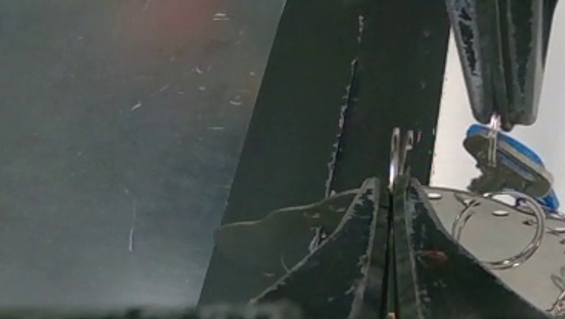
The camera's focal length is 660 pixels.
I'd like the distance from the camera to the point at (72,293). [cm] Answer in a sentence. Relative to the camera, the point at (72,293) sits at a depth of 44.9 cm.
How far from the camera would you say the point at (508,83) is in cm? Answer in a sentence. The camera sees the point at (508,83) at a depth of 13.4 cm.
What's the z-distance of the point at (310,312) from the camera in cm? Answer in a sentence. From the viewpoint of this photo, the point at (310,312) is 7.8 cm away.
What distance is the point at (74,247) from the camera at in cm? Answer in a sentence. The point at (74,247) lies at roughly 46.4 cm from the camera.
What is the distance between the camera and the point at (274,5) in cm? Answer in a sentence. The point at (274,5) is at a depth of 49.5 cm.
How far is the point at (355,238) from me, looking through this camera in cm? Answer in a sentence. Measured from the camera, the point at (355,238) is 10.6 cm away.
